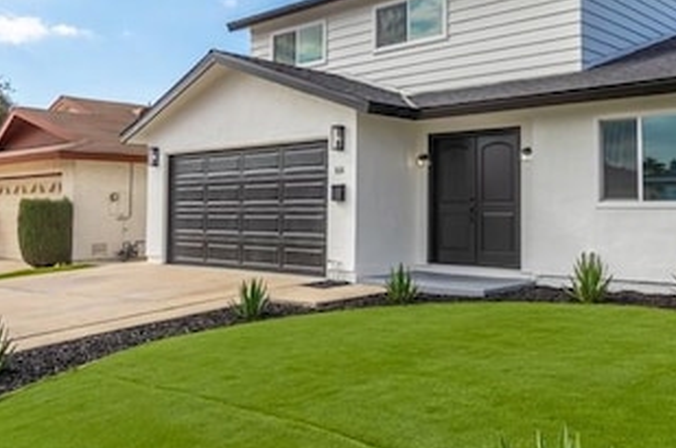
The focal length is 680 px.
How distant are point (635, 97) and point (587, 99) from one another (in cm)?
69

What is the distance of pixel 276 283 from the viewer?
11.9 metres

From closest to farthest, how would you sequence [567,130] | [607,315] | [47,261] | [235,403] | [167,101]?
1. [235,403]
2. [607,315]
3. [567,130]
4. [167,101]
5. [47,261]

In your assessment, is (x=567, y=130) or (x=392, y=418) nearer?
(x=392, y=418)

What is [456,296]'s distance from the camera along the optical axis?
9606 mm

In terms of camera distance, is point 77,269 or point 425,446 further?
point 77,269

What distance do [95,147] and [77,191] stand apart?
1.22m

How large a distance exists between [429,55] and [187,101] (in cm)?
536

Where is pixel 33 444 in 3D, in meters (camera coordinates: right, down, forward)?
(-1.94, 1.43, 4.98)

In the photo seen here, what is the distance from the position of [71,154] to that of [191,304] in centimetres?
1002

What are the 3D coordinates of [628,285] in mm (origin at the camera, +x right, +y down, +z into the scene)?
(4231, 900, 9346)

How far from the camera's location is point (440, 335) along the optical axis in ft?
22.4

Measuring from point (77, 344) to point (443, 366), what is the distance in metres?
4.49

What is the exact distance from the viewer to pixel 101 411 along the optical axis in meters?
5.46

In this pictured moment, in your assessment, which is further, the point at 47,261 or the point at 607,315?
the point at 47,261

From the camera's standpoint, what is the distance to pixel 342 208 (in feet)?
38.6

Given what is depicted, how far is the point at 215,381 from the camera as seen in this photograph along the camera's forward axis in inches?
234

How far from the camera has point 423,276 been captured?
1149 cm

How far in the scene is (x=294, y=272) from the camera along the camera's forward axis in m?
13.0

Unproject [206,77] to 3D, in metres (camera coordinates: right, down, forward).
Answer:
(-2.58, -3.02, 14.20)

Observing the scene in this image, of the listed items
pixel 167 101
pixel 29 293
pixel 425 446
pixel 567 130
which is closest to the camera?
pixel 425 446

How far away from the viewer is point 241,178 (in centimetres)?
1405

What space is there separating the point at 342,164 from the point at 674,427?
838 centimetres
